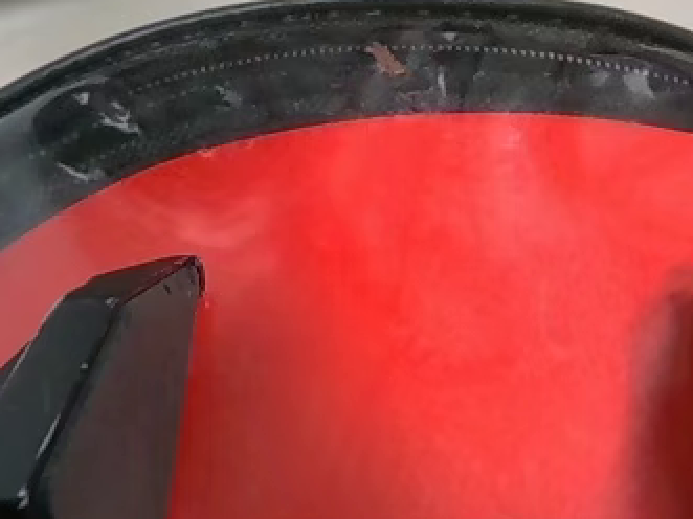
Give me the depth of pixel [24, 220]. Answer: Depth: 5.0 in.
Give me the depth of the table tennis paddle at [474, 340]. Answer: Depth: 4.3 in.
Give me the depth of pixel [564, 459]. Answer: Depth: 3.9 in.
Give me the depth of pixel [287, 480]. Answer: Depth: 4.0 in.
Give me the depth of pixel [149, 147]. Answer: Depth: 5.3 in.
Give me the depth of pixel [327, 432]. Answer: Depth: 4.1 in.
